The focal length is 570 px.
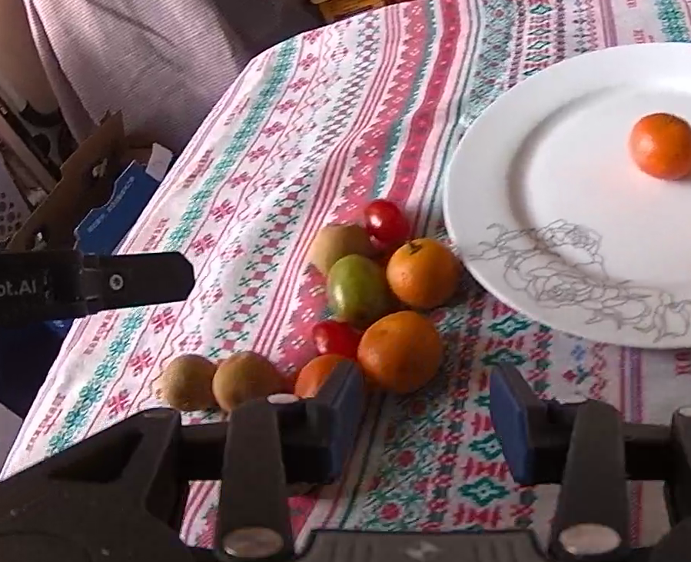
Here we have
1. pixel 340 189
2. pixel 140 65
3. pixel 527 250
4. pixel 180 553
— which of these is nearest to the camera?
pixel 180 553

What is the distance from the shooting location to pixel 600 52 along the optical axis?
0.289 m

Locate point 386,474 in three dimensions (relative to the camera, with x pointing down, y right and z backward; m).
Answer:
(0.071, 0.014, -0.202)

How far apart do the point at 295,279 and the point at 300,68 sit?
24.1cm

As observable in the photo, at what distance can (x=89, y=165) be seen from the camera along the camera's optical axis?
0.634 m

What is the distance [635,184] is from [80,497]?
247mm

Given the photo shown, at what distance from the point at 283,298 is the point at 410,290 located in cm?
7.9

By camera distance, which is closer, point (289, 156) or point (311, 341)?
point (311, 341)

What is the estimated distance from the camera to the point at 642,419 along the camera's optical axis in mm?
172

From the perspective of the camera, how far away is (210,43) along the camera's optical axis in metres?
0.596

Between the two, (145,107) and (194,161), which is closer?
(194,161)

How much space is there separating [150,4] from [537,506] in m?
0.626

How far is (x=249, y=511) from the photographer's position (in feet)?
0.220

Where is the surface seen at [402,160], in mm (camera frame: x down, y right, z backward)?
(-68, 32, -319)

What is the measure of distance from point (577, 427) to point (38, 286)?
0.135 m

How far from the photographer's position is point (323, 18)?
25.44 inches

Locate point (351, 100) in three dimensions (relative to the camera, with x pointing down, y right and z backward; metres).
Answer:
(-0.127, 0.003, -0.393)

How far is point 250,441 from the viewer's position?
0.277 feet

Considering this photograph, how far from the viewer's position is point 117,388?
29.3cm

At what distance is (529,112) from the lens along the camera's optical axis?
287 millimetres

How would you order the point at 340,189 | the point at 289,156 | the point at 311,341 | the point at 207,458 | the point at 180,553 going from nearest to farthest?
the point at 180,553, the point at 207,458, the point at 311,341, the point at 340,189, the point at 289,156

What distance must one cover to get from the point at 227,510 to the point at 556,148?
0.832ft

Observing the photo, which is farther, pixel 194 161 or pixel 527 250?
pixel 194 161
